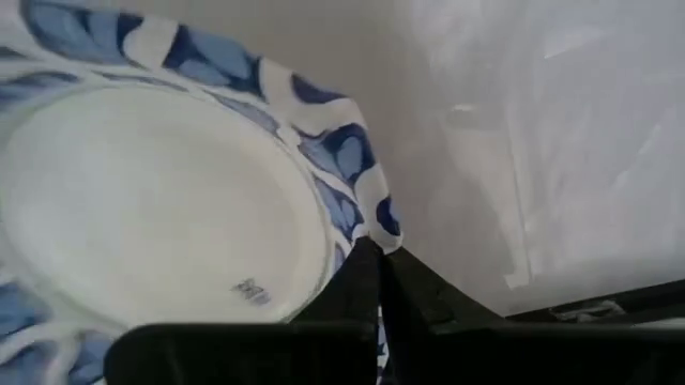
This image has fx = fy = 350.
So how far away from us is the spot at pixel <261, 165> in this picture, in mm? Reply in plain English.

The spot at pixel <261, 165> has a depth from the camera of 137 millimeters.

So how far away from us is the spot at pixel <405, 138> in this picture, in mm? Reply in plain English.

The spot at pixel <405, 138> has a depth from the camera of 135 millimeters.

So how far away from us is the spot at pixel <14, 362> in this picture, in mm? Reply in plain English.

The spot at pixel <14, 362> has a depth from the camera of 143 millimeters.

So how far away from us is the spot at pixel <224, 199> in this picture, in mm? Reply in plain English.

The spot at pixel <224, 199> has a depth from the camera of 144 millimeters.

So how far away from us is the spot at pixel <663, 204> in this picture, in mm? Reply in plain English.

The spot at pixel <663, 204> has a depth from the camera of 145 millimeters.

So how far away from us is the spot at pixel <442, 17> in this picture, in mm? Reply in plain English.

The spot at pixel <442, 17> has a depth from the camera of 114 millimeters.

